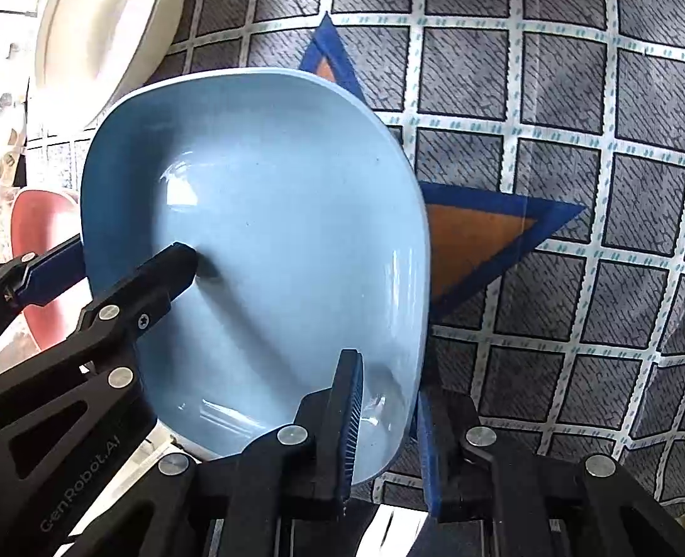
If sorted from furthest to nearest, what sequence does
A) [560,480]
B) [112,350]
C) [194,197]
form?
[194,197], [112,350], [560,480]

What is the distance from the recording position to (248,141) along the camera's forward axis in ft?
0.40

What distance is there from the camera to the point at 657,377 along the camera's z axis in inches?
5.25

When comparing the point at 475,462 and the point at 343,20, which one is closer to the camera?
the point at 475,462

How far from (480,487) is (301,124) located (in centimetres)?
10.7

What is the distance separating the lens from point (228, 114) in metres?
0.12

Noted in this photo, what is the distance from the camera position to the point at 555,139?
0.420ft

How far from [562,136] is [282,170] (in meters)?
0.11

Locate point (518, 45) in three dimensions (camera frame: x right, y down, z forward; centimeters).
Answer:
(6.8, -9.2, 12.1)

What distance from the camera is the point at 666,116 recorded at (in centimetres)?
10.5

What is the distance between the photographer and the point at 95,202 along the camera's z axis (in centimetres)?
13.6

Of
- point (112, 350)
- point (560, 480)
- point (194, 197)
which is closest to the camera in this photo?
point (560, 480)

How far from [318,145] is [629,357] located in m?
0.16

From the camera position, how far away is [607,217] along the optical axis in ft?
0.42

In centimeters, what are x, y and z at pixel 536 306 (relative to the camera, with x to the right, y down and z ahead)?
(8.2, 1.3, 15.0)

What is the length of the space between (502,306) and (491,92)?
89mm

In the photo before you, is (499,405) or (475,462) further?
(499,405)

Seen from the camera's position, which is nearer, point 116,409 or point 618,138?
point 116,409

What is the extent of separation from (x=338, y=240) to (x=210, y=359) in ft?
0.25

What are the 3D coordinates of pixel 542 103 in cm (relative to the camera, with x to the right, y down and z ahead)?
(7.7, -6.8, 12.5)

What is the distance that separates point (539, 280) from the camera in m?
0.15

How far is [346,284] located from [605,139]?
0.380 feet

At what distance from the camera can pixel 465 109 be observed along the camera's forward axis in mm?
138
